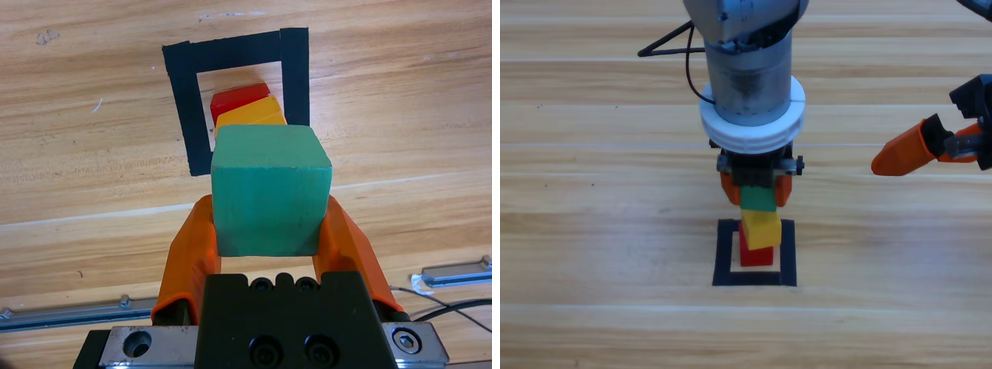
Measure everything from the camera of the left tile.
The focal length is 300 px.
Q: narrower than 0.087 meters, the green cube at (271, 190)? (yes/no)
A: Yes
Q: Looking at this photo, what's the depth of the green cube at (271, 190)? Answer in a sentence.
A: The distance from the camera to the green cube at (271, 190) is 10 centimeters.
